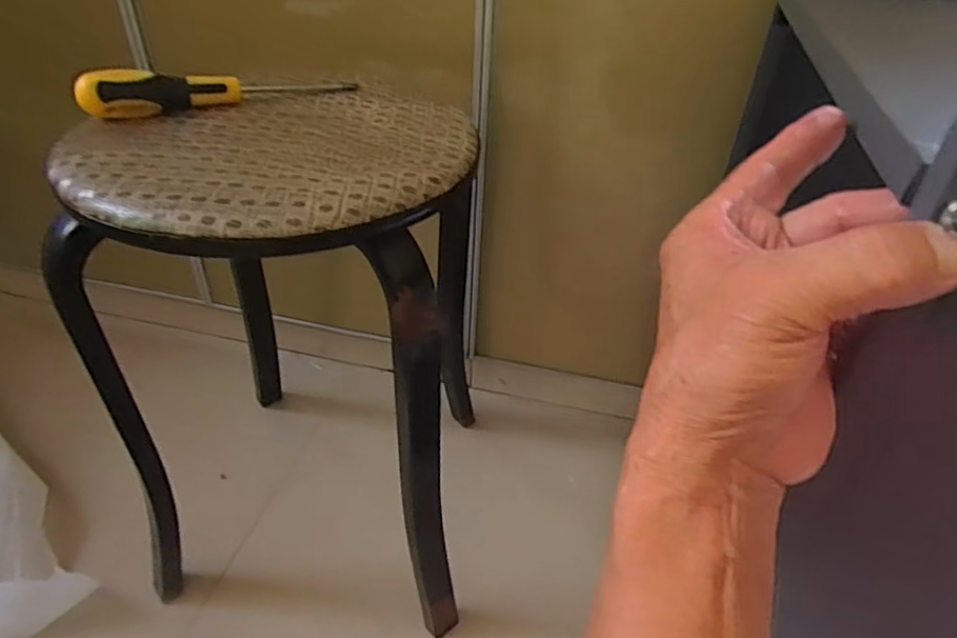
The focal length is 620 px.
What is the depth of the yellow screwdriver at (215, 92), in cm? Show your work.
Edge pixels: (72, 88), (360, 88)
Real size across the line of sight ≈ 22.8 cm
Size in the image = 360 - 72 = 288 px
Distance from the camera = focal length × real size / size in the image = 620 × 22.8 / 288 = 49.1 cm
